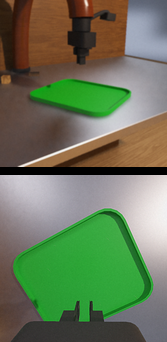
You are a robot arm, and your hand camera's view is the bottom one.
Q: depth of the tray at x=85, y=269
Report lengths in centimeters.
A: 26 cm.
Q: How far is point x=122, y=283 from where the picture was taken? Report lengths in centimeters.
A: 26 cm.
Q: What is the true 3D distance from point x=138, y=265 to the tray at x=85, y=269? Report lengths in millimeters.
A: 137 mm.
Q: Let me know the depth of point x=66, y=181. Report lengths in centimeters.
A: 24 cm.
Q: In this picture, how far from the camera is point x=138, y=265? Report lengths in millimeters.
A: 249 mm.
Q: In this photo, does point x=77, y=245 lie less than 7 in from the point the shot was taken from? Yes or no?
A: No.
